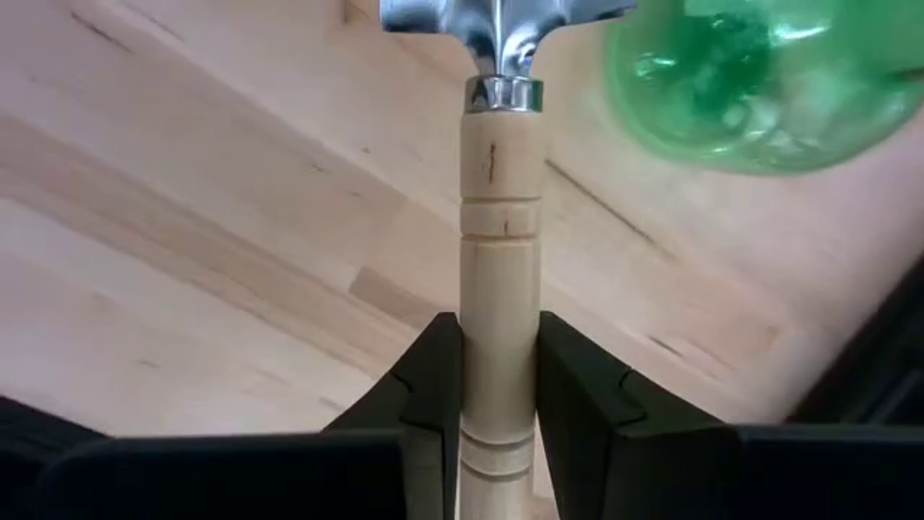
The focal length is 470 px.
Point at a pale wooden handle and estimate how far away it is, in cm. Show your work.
Position in the image: (501, 135)
Edge pixels: (461, 316), (537, 316)
Apparent span = 537 - 461 = 76 px
Actual span ≈ 1.5 cm
Depth = focal length * actual span / apparent span = 470 * 1.5 / 76 = 9.3 cm
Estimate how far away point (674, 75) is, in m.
0.18
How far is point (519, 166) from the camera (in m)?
0.09
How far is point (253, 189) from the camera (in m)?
0.17
